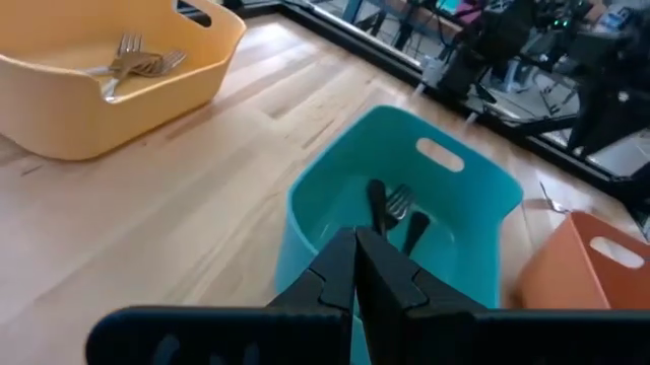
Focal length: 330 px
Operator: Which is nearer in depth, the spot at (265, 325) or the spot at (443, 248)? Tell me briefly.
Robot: Should be the spot at (265, 325).
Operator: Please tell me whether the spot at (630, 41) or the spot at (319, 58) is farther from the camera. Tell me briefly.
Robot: The spot at (319, 58), I'd say.
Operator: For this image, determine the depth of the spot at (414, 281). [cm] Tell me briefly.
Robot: Approximately 6.8 cm.
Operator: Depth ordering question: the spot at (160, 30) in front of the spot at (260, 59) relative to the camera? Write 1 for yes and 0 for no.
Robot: 1
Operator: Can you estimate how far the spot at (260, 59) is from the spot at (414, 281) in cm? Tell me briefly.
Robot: Around 44.7 cm, point to point.
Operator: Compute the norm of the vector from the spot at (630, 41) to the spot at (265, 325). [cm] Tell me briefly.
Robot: 43.8 cm or so.
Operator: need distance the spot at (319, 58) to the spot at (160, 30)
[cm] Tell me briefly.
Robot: 26.1 cm or so.
